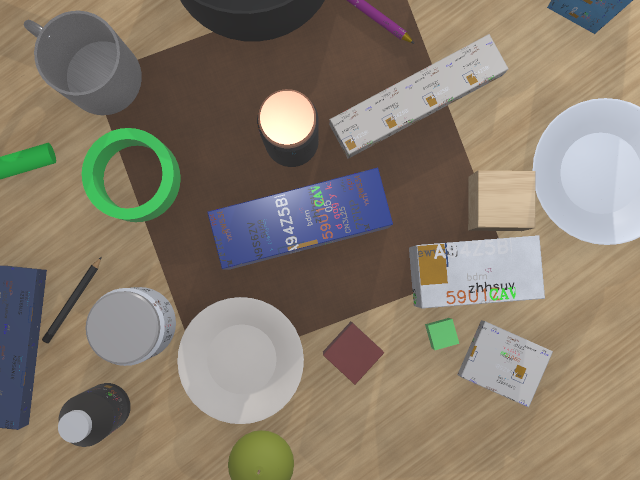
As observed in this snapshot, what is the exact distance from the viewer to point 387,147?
3.256 feet

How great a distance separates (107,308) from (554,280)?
496 millimetres

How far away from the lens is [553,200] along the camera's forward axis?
977mm

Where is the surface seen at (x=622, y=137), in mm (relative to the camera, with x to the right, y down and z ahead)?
(346, -117, 989)

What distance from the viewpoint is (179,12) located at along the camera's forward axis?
99.9 cm

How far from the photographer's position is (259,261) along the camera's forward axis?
97.7 centimetres

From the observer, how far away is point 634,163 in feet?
3.24

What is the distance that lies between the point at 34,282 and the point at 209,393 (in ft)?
0.75

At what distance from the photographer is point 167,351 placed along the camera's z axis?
983mm

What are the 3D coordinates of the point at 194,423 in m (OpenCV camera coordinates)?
(-0.142, 0.208, 0.979)

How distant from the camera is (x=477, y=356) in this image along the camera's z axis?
95.7cm

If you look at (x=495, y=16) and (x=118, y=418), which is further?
(x=495, y=16)

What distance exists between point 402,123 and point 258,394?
0.34 meters

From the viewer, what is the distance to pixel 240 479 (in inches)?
36.10

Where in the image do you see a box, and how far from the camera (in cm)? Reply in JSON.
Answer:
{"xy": [300, 219], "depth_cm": 91.7}

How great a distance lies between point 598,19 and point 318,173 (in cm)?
35.4
